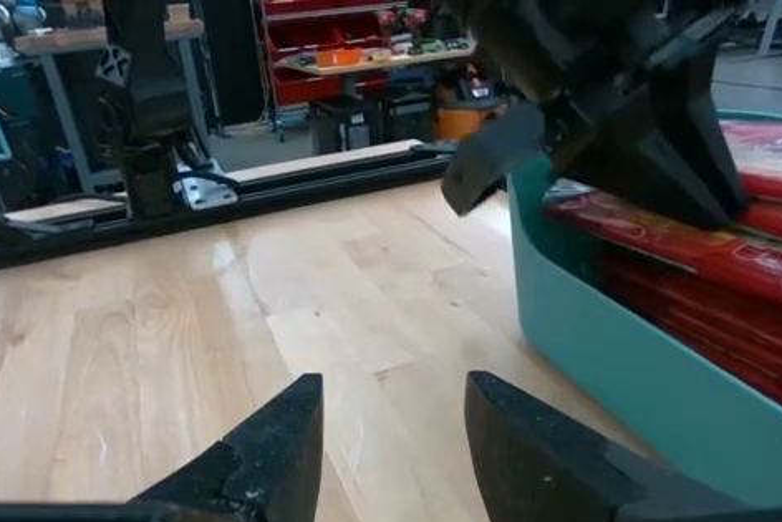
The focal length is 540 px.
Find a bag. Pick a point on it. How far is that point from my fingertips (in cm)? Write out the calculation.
Where the fingertips would meet: pixel (392, 391), depth: about 10.9 cm
Bag: pixel (756, 265), depth: about 22.3 cm
Ahead = object depth - fingertip depth = 22.3 - 10.9 = 11.4 cm
Right of the fingertips: about 16.4 cm
Down from the fingertips: about -3.3 cm
Straight-line distance = sqrt(ahead^2 + right^2 + down^2) = sqrt(11.4^2 + 16.4^2 + (-3.3)^2) = 20.2 cm
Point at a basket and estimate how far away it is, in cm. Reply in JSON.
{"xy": [719, 430], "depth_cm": 20.8}
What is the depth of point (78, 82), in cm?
233.7
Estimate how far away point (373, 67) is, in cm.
263.4
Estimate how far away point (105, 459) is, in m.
0.28
